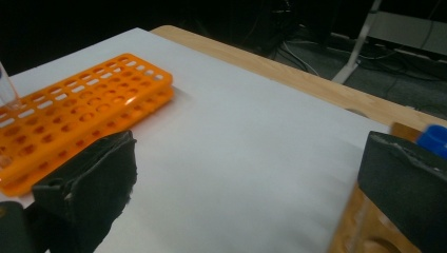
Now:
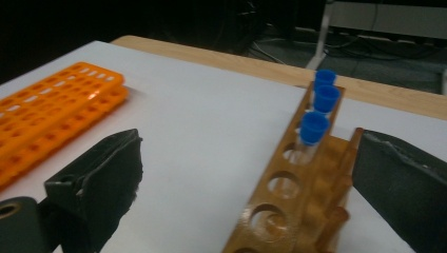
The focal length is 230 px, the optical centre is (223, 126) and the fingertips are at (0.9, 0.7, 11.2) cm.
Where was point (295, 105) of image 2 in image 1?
[358, 136]
